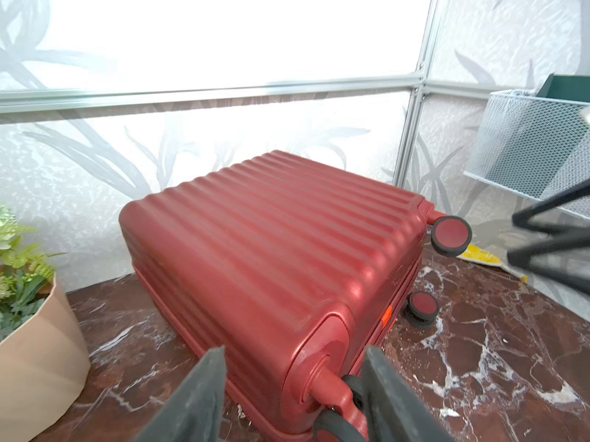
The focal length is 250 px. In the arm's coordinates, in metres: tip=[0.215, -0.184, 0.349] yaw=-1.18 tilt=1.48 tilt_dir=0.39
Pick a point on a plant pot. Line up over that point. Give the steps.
Plant pot: pixel (10, 393)
Going straight down, the gripper lands: below the picture
Gap right in the picture: about -0.342 m
Gap up in the picture: about 0.097 m
Picture right, in the arm's axes = (cos(yaw), sin(yaw)) = (cos(-1.18), sin(-1.18)) = (0.381, -0.925)
Picture up, in the arm's axes = (-sin(yaw), cos(yaw)) = (0.925, 0.381)
Move = gap right * picture right + gap up * picture up = -0.342 * (0.381, -0.925) + 0.097 * (0.925, 0.381) = (-0.041, 0.353) m
Goal = tip + move = (0.215, -0.184) + (-0.041, 0.353) = (0.174, 0.169) m
Length of the move = sqrt((-0.041)^2 + 0.353^2) = 0.355 m
Lined up already (within 0.02 m)? 0.355 >= 0.02, so no
